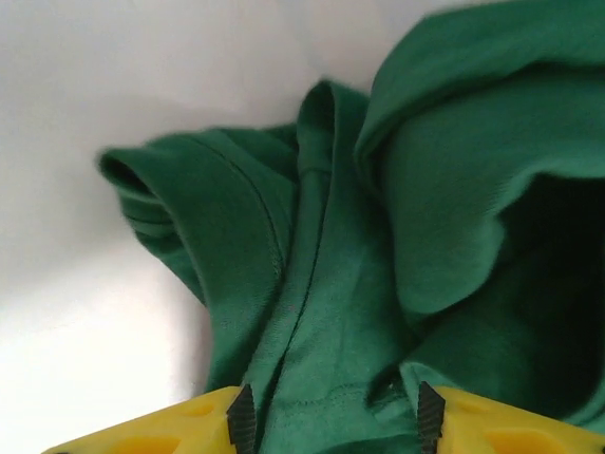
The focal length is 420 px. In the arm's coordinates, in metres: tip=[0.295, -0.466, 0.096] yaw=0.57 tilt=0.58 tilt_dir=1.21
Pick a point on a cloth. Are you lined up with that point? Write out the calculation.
Cloth: at (456, 227)
Spot straight below the gripper: (281, 358)
Offset right in the picture ≈ 0.028 m
Offset up in the picture ≈ 0.040 m
Picture right, in the arm's axes = (cos(yaw), sin(yaw)) = (cos(0.57), sin(0.57)) = (0.842, 0.540)
Picture up, in the arm's axes = (-sin(yaw), cos(yaw)) = (-0.540, 0.842)
Move = offset right × picture right + offset up × picture up = 0.028 × (0.842, 0.540) + 0.040 × (-0.540, 0.842) = (0.002, 0.049) m
New position = tip + move = (0.295, -0.466) + (0.002, 0.049) = (0.297, -0.417) m
Distance to move = √(0.002² + 0.049²) = 0.049 m
Lined up (within 0.02 m)? 0.049 ≥ 0.02, so no
